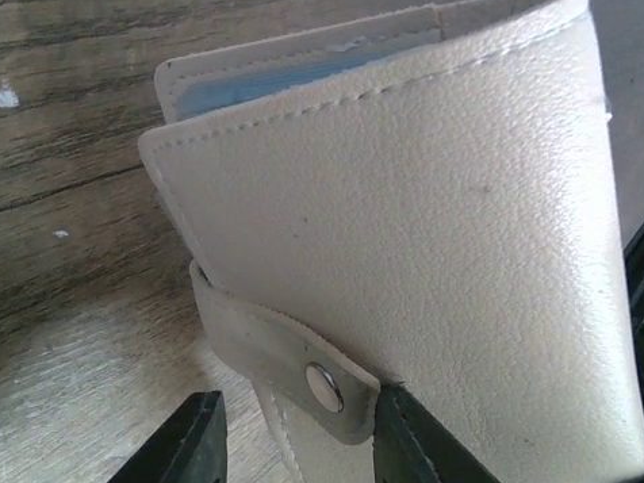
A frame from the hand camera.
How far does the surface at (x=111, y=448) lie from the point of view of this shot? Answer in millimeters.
~125mm

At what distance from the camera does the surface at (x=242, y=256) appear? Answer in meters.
~0.089m

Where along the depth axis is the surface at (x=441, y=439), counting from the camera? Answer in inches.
~2.9in

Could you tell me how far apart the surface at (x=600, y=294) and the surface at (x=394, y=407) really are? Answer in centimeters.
~3.4cm

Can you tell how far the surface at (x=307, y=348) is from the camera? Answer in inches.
~3.5in

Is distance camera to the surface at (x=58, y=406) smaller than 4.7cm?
no

